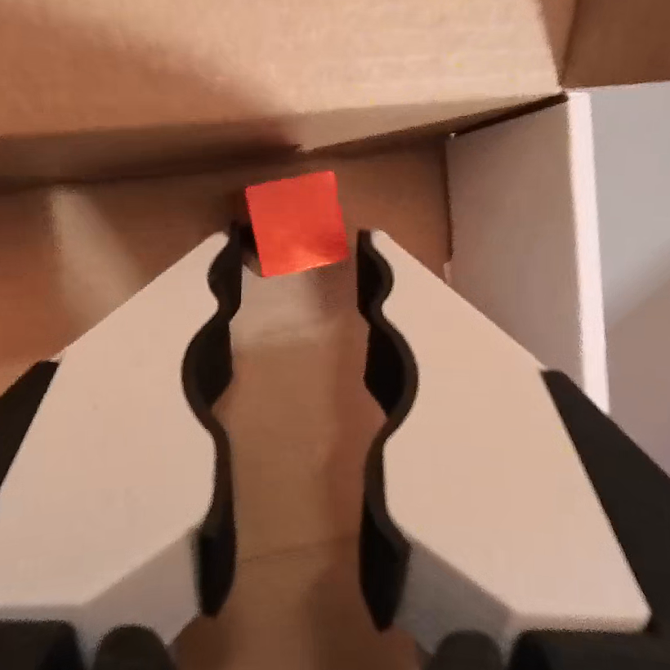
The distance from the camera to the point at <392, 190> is 7 inches.
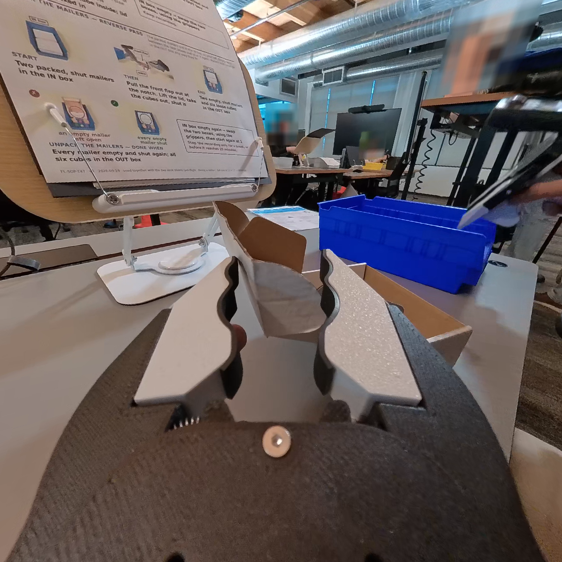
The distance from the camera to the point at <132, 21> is 11 inches.
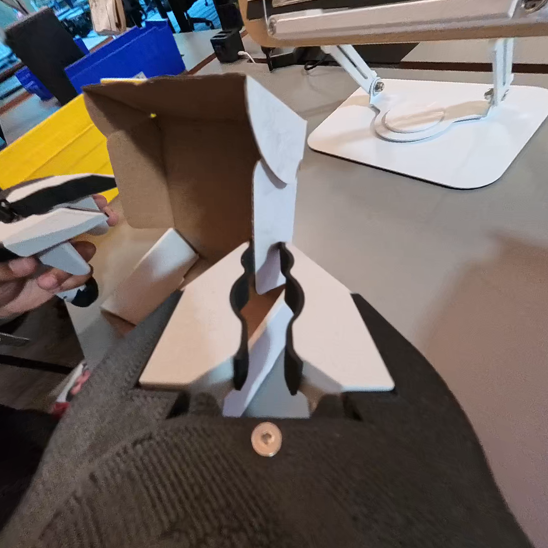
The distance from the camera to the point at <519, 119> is 10 inches.
